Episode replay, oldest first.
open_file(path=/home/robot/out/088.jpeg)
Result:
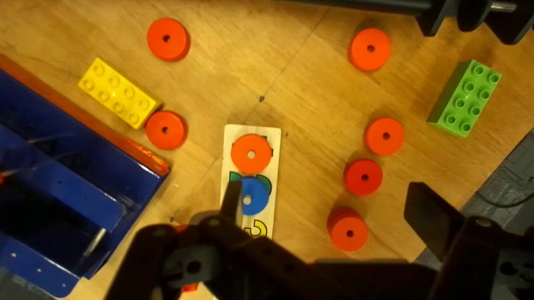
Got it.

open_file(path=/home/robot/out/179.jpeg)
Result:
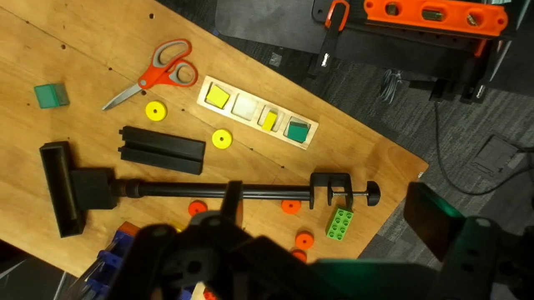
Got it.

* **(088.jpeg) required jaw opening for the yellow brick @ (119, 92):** 3 centimetres
